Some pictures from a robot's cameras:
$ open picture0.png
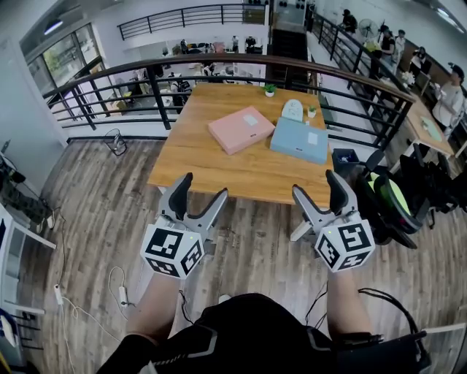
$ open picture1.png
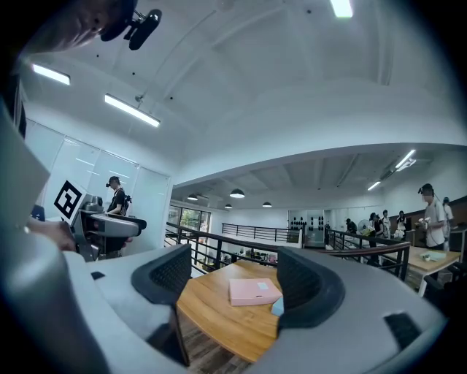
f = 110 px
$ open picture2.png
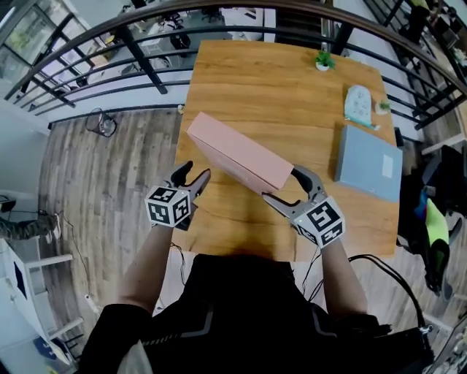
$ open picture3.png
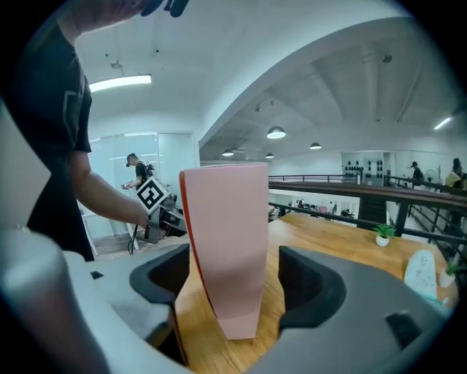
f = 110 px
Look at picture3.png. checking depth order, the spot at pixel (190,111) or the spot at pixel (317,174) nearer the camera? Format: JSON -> {"answer": "spot at pixel (190,111)"}
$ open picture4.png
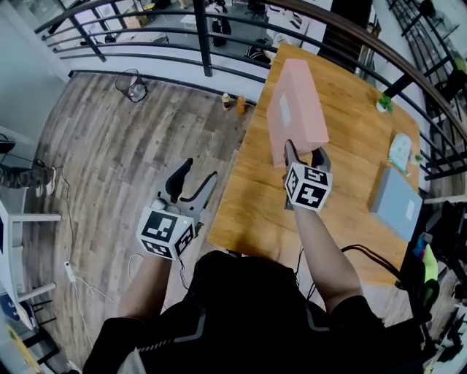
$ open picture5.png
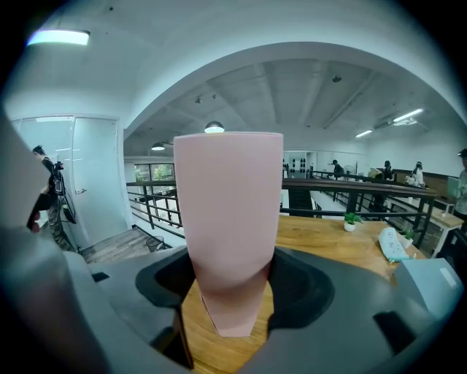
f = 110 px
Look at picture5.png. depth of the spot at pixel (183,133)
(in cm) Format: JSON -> {"answer_cm": 503}
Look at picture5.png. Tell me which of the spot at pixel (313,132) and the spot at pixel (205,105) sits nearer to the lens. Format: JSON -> {"answer": "spot at pixel (205,105)"}
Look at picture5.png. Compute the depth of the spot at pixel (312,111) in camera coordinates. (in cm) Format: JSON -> {"answer_cm": 341}
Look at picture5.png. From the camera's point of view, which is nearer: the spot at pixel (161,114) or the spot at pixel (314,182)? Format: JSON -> {"answer": "spot at pixel (314,182)"}
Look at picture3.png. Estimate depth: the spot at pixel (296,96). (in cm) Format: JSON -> {"answer_cm": 255}
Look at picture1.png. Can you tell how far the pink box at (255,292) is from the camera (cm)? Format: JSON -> {"answer_cm": 54}
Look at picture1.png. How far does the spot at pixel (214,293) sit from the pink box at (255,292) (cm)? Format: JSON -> {"answer_cm": 26}
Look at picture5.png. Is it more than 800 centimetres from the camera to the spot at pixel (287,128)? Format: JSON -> {"answer": false}
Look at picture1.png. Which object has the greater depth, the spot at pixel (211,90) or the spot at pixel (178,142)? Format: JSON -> {"answer": "spot at pixel (178,142)"}
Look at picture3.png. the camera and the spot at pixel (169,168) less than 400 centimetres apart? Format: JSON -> {"answer": true}
